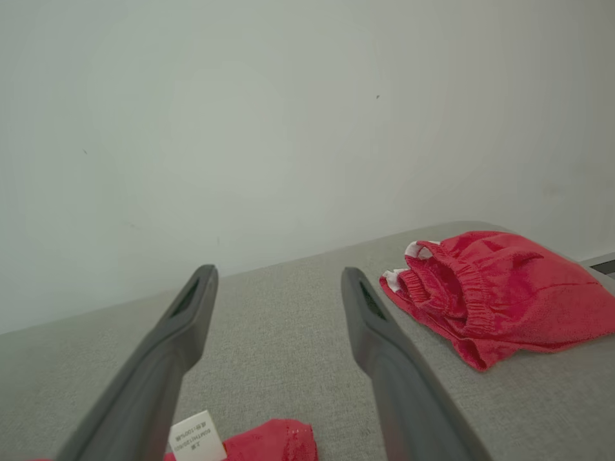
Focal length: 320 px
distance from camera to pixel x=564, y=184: 27.4 inches
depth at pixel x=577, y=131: 25.8 inches
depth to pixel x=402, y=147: 24.9 inches
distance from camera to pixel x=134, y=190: 24.0 inches
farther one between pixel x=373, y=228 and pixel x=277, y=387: pixel x=373, y=228
